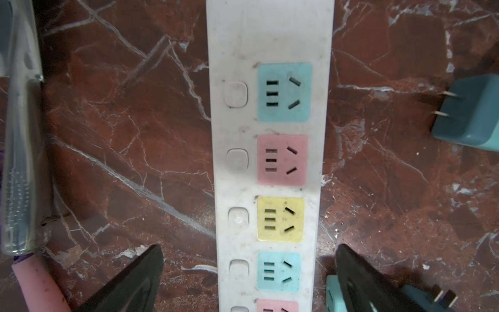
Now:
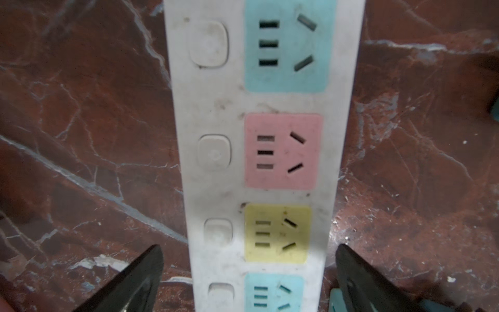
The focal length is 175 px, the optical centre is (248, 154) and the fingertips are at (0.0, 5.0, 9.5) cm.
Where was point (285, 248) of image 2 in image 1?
[286, 230]
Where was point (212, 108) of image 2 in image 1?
[237, 131]
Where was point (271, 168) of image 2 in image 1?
[275, 171]
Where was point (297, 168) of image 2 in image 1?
[293, 171]
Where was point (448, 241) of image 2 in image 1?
[417, 232]
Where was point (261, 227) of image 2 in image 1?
[268, 213]
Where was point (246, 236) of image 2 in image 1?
[258, 221]
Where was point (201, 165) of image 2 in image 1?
[228, 169]
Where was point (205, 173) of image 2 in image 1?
[230, 174]
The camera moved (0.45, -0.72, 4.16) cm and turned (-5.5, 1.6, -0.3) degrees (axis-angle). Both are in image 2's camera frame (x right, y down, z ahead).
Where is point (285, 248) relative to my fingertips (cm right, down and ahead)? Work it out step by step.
In image 1: (286, 230)
Lens distortion: small
Corrected for the turn = (286, 230) rotated by (5.5, -1.6, 0.3) degrees = (279, 211)
Shift in y = 211 - 248 = -37 px
Pixels from centre = 211 - 154 = 57 px
Depth = (focal length × move down - pixels from centre × move ahead) / shift = (175 × (-0.72) - 57 × 4.16) / (-37) = (-126 - 237.12) / (-37) = -363.12 / (-37) = 9.8 cm
Right of the camera ≈ 2.1 cm
Down from the camera ≈ 4.9 cm
Offset = (right, down, depth) - fingertips = (2.1, 4.9, 9.8) - (0.0, 5.0, 9.5) = (2.1, -0.1, 0.3) cm
Is that point where the fingertips would close? maybe
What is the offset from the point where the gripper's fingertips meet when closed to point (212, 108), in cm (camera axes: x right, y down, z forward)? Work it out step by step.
In image 1: (237, 131)
Lens distortion: small
Corrected for the turn = (237, 131) rotated by (5.5, -1.6, 0.3) degrees = (232, 113)
Shift in x = 232 - 212 = 20 px
Pixels from centre = 232 - 248 = -16 px
Depth = (focal length × move right - pixels from centre × move ahead) / shift = (175 × 0.45 - (-16) × 4.16) / 20 = (78.75 - (-66.56)) / 20 = 145.31 / 20 = 7.3 cm
Right of the camera = (x - centre x) × depth / focal length = (212 - 248) × 7.3 / 175 = -1.5 cm
Down from the camera = (y - centre y) × depth / focal length = (108 - 154) × 7.3 / 175 = -1.9 cm
Offset = (right, down, depth) - fingertips = (-1.5, -1.9, 7.3) - (0.0, 5.0, 9.5) = (-1.5, -6.9, -2.2) cm
Is that point where the fingertips would close? no
